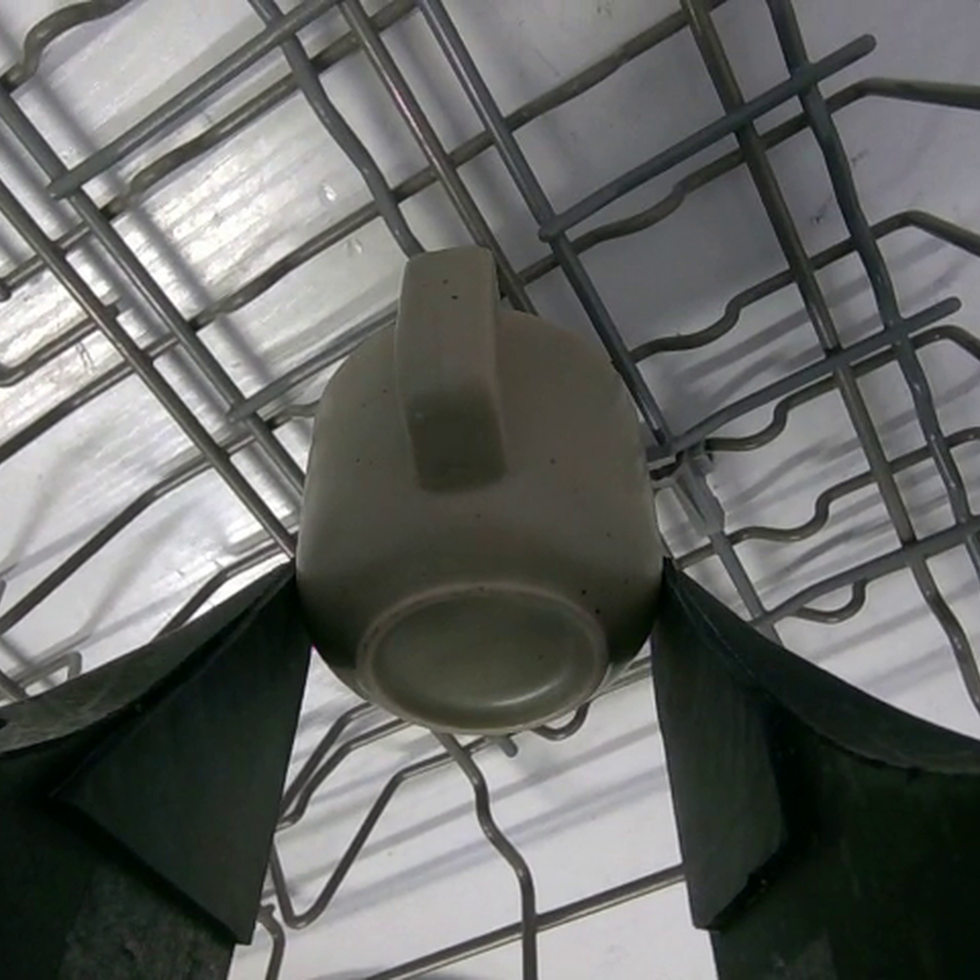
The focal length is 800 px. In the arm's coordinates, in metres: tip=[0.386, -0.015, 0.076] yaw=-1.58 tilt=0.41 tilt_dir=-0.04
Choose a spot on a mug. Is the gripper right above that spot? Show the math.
Mug: at (480, 552)
Going straight down, the gripper lands at: (478, 586)
Gap right in the image ≈ 0.002 m
Gap up in the image ≈ 0.023 m
Image right, in the arm's axes = (cos(yaw), sin(yaw)) = (cos(-1.58), sin(-1.58)) = (-0.009, -1.000)
Image up, in the arm's axes = (-sin(yaw), cos(yaw)) = (1.000, -0.009)
Move = gap right × image right + gap up × image up = 0.002 × (-0.009, -1.000) + 0.023 × (1.000, -0.009) = (0.023, -0.002) m
New position = tip + move = (0.386, -0.015) + (0.023, -0.002) = (0.409, -0.017) m
Length of the move = √(0.023² + (-0.002)²) = 0.023 m
Lined up (within 0.02 m)? 0.023 ≥ 0.02, so no
